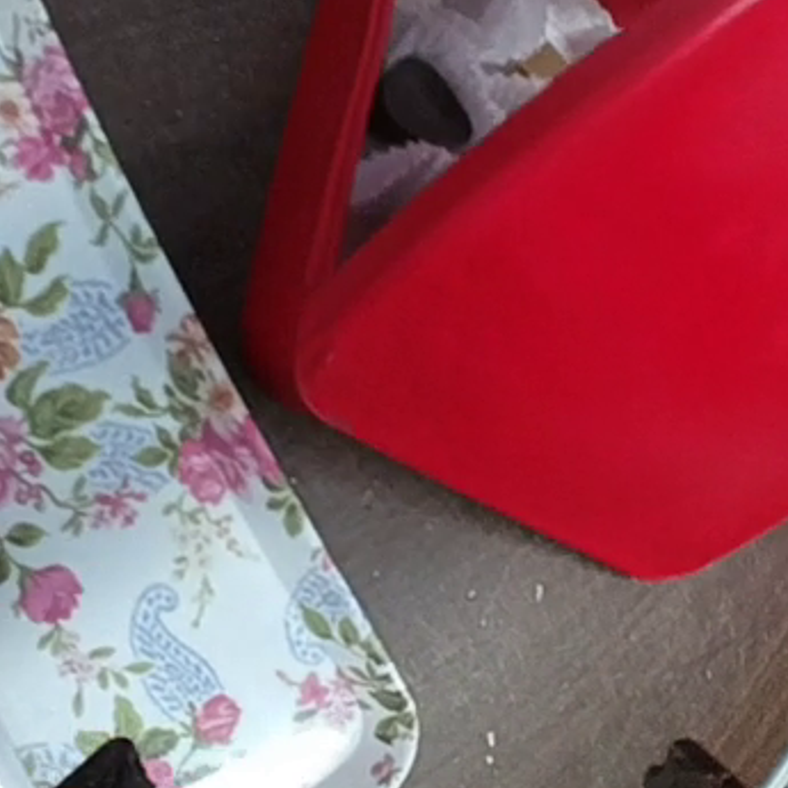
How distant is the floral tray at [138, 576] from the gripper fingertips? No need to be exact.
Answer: 109 millimeters
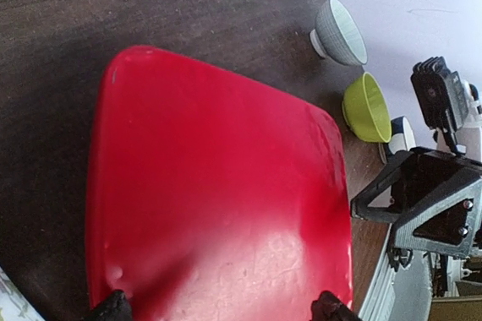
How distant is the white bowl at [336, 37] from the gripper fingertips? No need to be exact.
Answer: 360 millimeters
